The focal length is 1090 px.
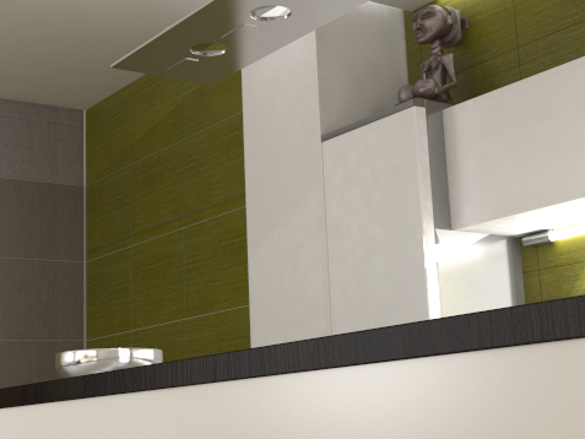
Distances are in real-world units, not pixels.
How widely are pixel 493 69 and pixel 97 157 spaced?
97.9 inches

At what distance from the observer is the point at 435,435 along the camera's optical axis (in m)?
1.58

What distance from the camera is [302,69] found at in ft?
14.1

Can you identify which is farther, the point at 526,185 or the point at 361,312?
the point at 361,312

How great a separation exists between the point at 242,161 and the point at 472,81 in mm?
1044

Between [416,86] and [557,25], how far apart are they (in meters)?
0.55

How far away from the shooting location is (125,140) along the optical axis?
18.1 ft

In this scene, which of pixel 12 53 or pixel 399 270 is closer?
pixel 399 270

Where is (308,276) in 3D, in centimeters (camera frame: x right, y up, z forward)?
(6, -22, 416)

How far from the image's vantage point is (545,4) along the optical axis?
3.89 m

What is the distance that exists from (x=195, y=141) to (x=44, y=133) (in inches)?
48.4

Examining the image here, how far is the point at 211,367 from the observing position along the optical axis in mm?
2096

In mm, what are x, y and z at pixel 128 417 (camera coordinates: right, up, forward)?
(-355, -428, 2372)

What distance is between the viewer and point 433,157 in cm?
374

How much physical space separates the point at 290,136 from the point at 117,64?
1.44m

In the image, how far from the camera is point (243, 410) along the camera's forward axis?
6.57 ft

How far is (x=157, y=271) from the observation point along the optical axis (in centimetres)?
514

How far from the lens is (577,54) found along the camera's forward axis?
376cm

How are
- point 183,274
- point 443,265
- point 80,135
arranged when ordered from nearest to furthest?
1. point 443,265
2. point 183,274
3. point 80,135

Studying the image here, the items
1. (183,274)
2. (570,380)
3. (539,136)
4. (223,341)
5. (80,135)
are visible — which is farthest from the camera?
(80,135)

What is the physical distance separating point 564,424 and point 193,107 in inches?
148

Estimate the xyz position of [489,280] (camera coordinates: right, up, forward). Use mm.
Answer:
(689, -211, 3789)

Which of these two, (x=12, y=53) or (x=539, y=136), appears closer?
(x=539, y=136)
